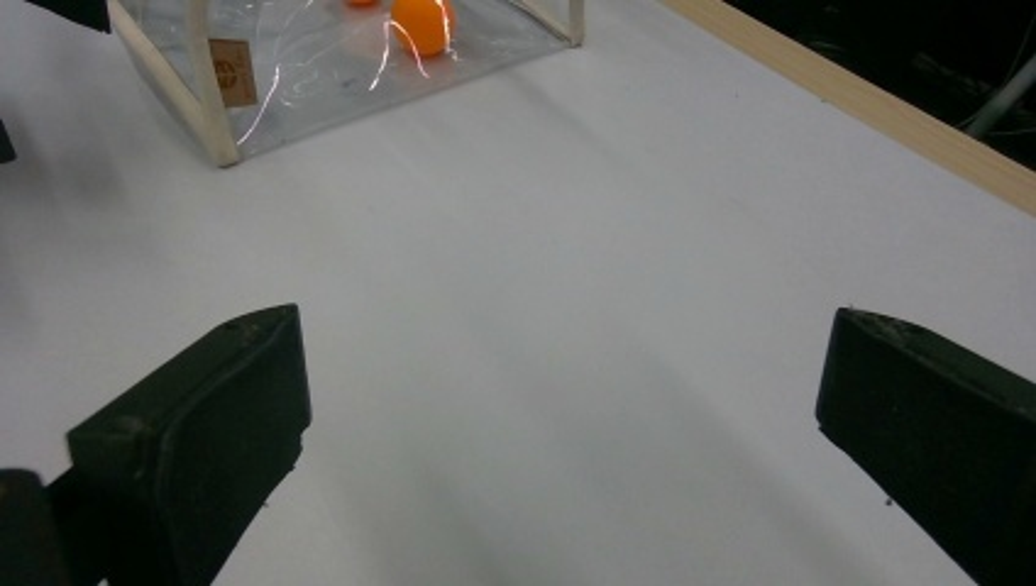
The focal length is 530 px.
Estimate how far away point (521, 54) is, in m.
0.36
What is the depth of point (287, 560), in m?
0.17
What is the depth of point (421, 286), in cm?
23.4
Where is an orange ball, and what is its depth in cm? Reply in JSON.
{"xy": [433, 25], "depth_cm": 34.3}
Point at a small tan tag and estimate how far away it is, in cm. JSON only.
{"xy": [230, 54], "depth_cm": 25.2}
